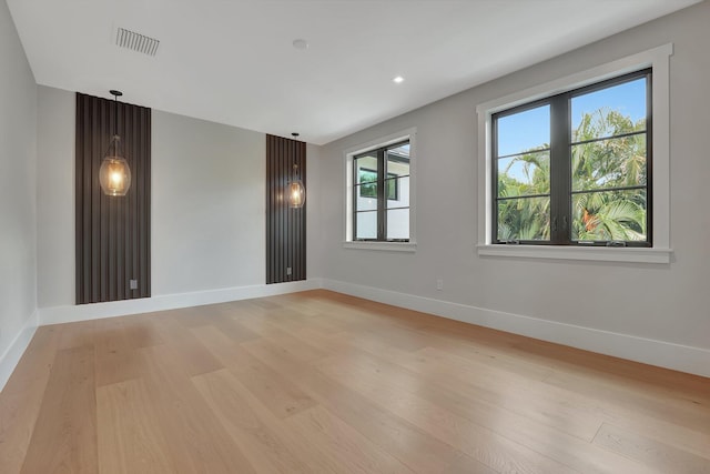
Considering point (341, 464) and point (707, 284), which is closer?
point (341, 464)

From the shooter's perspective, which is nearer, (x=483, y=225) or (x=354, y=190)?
(x=483, y=225)

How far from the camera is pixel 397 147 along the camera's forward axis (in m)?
4.83

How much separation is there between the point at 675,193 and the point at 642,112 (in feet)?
2.46

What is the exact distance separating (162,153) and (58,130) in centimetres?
106

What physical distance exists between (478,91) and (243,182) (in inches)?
144

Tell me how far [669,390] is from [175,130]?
19.0ft

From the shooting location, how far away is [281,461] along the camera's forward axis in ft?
4.71

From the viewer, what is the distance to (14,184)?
2637 mm

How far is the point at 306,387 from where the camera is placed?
213 cm

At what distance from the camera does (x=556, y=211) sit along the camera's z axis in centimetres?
307

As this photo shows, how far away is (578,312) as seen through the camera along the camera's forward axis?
286 cm

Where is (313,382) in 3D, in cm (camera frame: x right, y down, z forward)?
(-29, 103, 221)

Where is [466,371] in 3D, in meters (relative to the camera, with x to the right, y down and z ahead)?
(0.85, 1.03, 2.39)

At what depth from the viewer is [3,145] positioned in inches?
90.0

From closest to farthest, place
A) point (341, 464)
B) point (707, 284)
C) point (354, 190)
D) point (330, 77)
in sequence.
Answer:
point (341, 464)
point (707, 284)
point (330, 77)
point (354, 190)

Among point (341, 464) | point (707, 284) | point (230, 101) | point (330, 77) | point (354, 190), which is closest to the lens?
point (341, 464)

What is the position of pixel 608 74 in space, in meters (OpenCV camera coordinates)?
(2.20, -1.41, 2.72)

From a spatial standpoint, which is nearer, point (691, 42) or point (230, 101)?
point (691, 42)

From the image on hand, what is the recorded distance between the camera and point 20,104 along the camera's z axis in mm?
2820

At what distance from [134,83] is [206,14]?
5.67 ft

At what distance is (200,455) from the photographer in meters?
1.47

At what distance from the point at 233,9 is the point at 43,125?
2.99m
